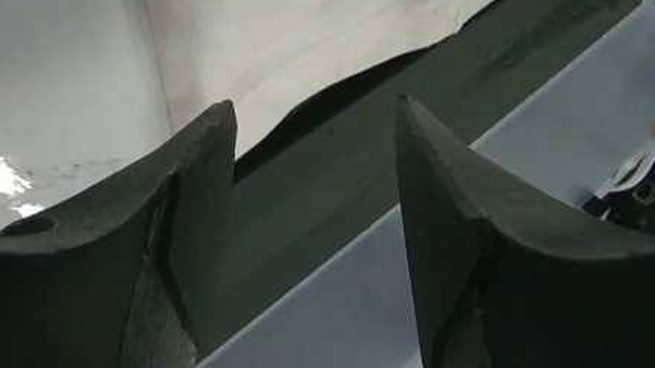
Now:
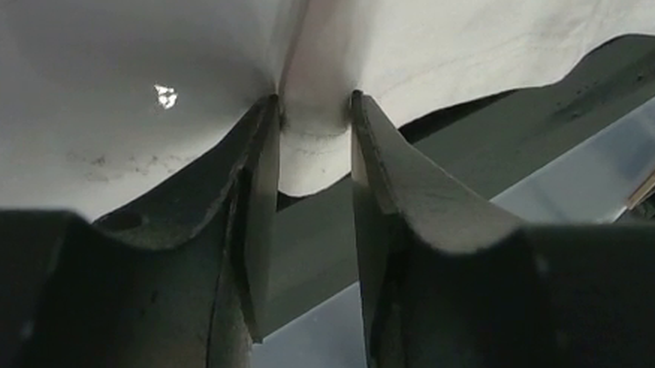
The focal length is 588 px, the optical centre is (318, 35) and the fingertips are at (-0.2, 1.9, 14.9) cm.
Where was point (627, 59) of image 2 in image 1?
[551, 1]
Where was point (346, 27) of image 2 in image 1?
[183, 43]
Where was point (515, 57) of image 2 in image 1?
[389, 27]
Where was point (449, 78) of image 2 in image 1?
[326, 57]
